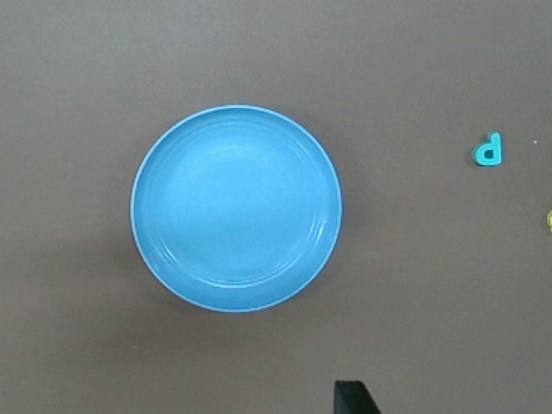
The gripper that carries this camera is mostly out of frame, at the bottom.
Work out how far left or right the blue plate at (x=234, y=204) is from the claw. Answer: Right: 4.2 cm.
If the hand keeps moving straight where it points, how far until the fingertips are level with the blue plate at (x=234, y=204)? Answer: Around 40.1 cm.
